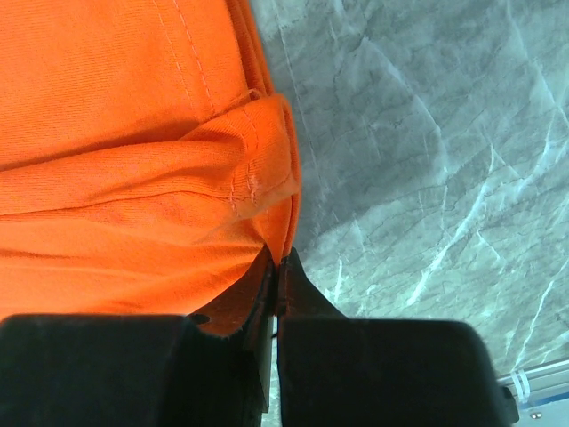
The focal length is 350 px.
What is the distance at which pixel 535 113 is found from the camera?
0.397 ft

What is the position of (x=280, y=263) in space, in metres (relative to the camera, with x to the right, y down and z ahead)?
(-0.004, 0.018, 0.123)

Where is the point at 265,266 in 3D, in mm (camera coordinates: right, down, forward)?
(-9, 19, 119)

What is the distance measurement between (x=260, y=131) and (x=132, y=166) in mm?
45

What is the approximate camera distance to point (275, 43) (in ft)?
0.326

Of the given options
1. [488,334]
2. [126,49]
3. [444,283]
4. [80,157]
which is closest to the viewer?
[126,49]

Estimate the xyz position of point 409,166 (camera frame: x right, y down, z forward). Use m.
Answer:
(0.044, -0.017, 0.131)

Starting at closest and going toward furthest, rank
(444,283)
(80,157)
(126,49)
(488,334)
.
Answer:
(126,49), (80,157), (444,283), (488,334)

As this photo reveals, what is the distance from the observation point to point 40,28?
91mm

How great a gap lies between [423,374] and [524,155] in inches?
5.23

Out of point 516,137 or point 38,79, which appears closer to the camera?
point 38,79

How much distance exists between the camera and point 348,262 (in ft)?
0.537

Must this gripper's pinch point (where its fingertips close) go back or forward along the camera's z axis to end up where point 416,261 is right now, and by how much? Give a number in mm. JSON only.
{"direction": "forward", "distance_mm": 18}

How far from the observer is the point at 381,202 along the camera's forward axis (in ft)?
0.465

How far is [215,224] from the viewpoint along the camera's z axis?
0.433 ft

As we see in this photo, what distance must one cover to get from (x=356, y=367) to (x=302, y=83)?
0.093 metres

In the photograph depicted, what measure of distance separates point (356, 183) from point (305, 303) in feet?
0.205

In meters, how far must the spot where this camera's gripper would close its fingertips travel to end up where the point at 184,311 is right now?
0.060

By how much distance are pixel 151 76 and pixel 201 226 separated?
0.179ft

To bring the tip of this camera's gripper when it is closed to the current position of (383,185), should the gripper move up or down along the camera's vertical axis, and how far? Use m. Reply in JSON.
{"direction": "up", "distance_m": 0.029}

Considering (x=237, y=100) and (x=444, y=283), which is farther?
(x=444, y=283)

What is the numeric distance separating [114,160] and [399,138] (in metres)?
0.098

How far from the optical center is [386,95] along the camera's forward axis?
0.112 m

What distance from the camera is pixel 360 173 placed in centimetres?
13.1

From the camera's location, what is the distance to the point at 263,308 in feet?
0.282

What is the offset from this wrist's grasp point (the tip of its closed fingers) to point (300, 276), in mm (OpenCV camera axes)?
(8, 1, -41)

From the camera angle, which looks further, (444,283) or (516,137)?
(444,283)
